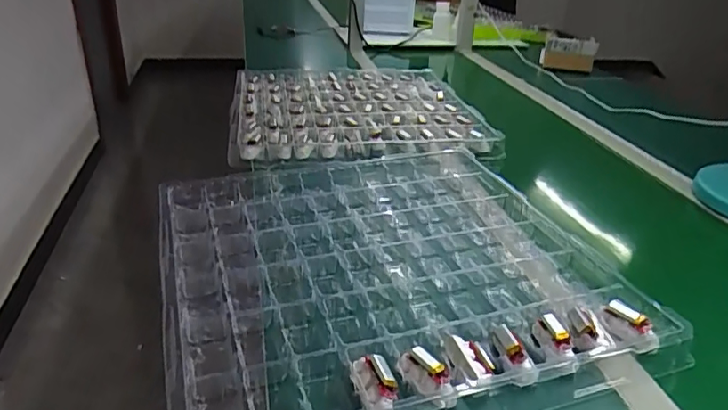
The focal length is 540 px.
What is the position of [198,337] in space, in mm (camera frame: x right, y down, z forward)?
(-158, 126, 516)

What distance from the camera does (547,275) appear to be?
61.8 cm

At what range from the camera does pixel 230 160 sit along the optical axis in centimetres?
87.5

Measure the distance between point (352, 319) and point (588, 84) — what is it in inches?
50.62

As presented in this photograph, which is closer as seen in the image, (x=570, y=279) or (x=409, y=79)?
(x=570, y=279)

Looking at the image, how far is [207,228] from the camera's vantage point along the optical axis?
684 mm

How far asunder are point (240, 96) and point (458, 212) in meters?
0.580

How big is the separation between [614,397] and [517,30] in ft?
5.095

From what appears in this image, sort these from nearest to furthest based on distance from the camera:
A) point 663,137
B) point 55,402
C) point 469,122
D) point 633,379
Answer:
1. point 633,379
2. point 469,122
3. point 663,137
4. point 55,402

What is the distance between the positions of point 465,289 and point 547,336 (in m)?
0.112

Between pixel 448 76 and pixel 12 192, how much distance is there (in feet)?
4.823

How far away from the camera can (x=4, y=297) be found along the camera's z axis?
5.221ft

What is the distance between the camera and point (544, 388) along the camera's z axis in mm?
469

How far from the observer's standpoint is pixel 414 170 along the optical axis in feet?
2.682

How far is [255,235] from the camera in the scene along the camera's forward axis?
647 millimetres

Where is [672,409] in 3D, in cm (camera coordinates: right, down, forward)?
(25.3, 16.8, 44.6)

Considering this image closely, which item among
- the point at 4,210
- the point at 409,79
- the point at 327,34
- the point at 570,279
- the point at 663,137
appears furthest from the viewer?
the point at 327,34

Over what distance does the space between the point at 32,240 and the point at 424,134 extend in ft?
4.802

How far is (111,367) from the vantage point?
1.514 m

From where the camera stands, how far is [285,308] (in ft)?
1.801

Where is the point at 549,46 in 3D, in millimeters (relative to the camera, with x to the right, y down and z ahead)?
(504, -429, 1474)

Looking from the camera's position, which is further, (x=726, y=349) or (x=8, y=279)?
(x=8, y=279)

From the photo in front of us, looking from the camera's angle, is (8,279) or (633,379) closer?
(633,379)
